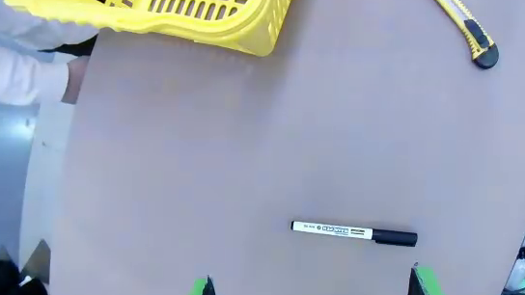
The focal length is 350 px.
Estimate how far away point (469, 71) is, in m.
0.351
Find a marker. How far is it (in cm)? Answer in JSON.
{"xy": [384, 237], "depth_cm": 36.3}
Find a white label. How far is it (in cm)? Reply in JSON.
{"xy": [324, 228], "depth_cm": 37.3}
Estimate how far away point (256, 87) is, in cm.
37.4
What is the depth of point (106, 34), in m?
0.386
